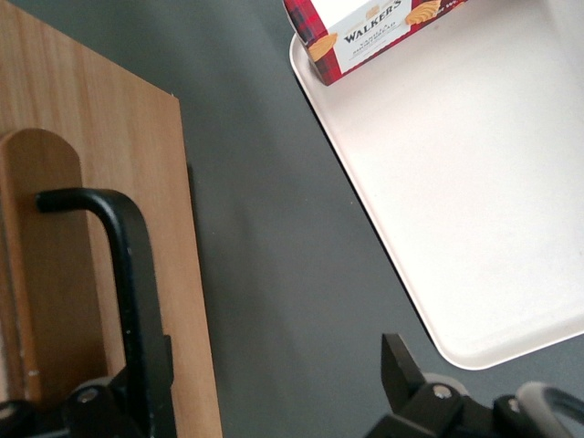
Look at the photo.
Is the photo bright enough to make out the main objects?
Yes, the lighting is bright enough to see the main objects clearly.

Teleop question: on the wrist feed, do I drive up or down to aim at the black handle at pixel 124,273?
up

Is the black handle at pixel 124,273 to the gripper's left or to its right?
left

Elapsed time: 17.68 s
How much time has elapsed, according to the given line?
The elapsed time is 17.68 s.

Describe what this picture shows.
A wooden object with a black handle sits on a grey surface near a white tray with a red Walkers box on it, with dark gripper parts along the bottom edge.

